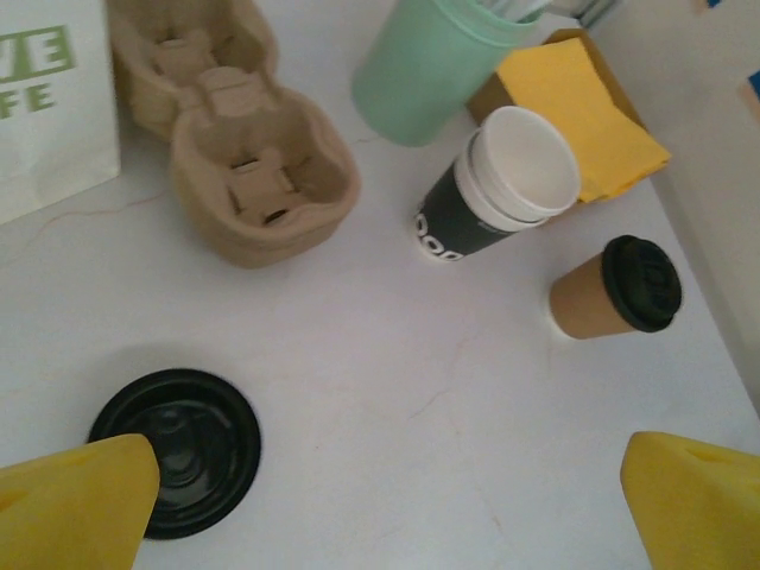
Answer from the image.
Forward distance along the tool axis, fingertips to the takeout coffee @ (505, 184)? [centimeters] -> 24 cm
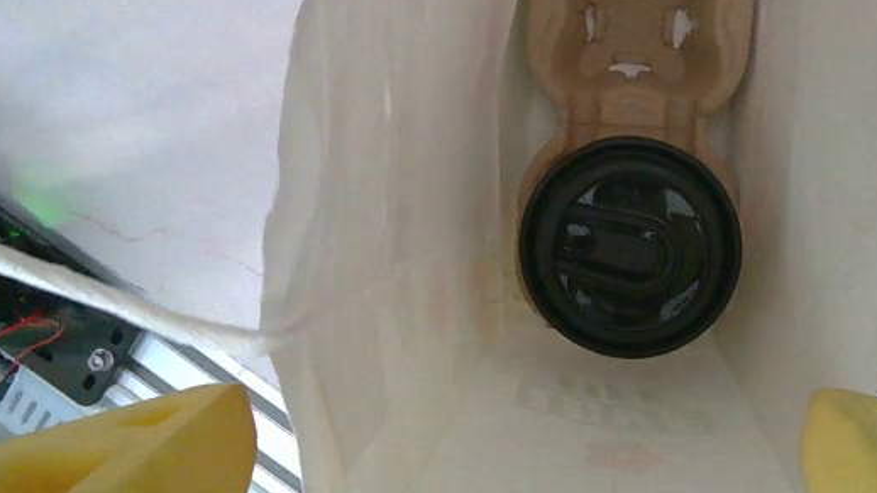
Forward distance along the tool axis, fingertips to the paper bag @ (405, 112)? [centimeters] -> 9 cm
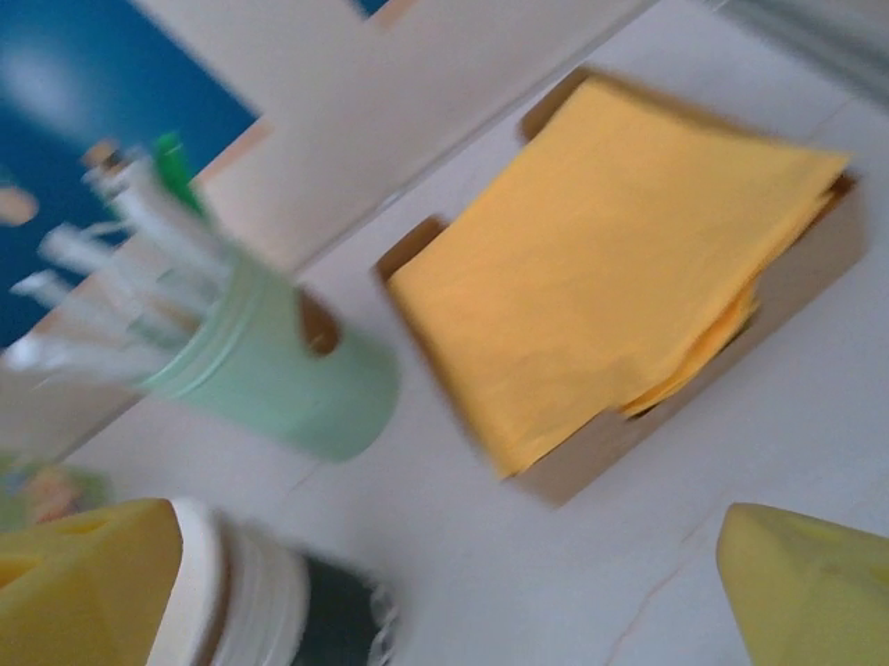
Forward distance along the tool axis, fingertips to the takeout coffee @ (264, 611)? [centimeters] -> 9 cm
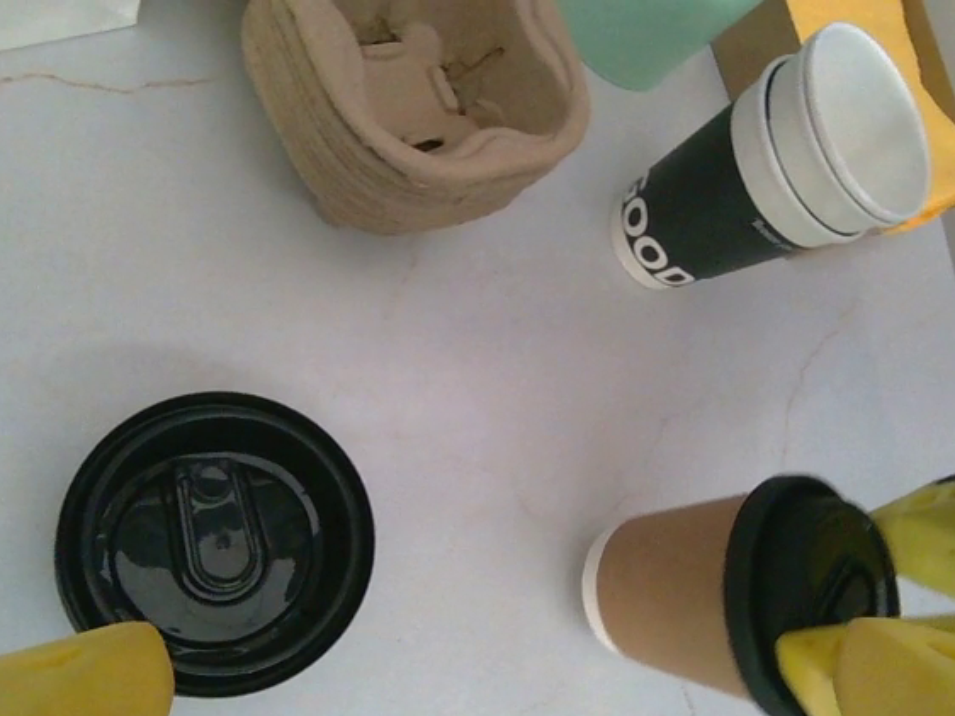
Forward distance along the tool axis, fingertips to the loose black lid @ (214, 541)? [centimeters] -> 10 cm
